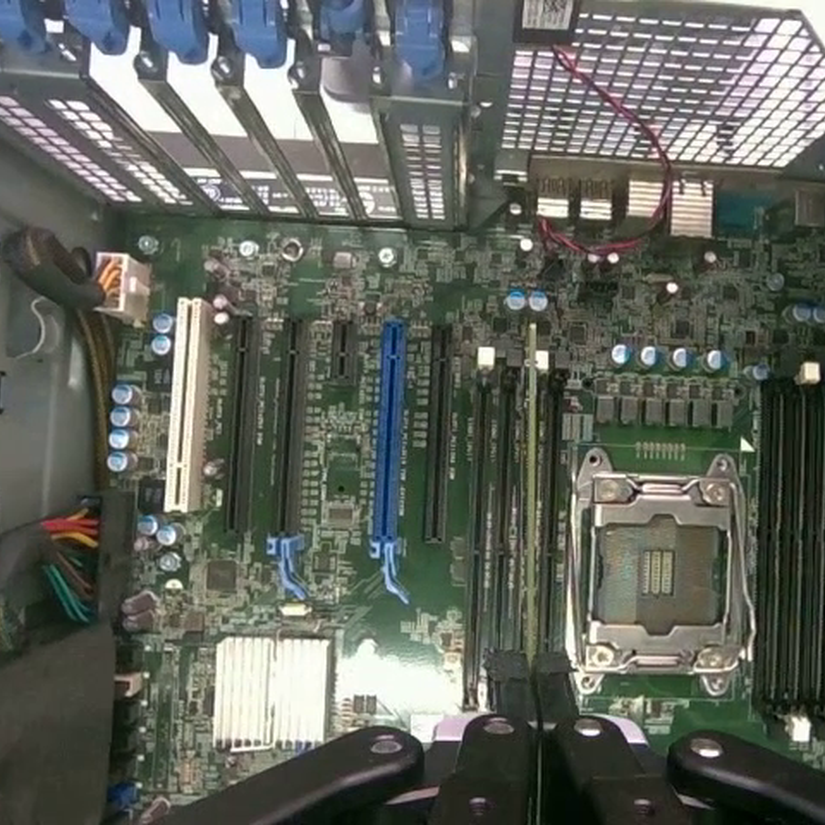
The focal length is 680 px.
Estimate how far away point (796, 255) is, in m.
0.299
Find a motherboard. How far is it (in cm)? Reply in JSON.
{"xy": [415, 454], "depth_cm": 28.4}
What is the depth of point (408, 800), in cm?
8.8
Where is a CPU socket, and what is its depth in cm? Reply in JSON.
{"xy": [659, 602], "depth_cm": 28.5}
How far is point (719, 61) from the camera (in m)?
0.189
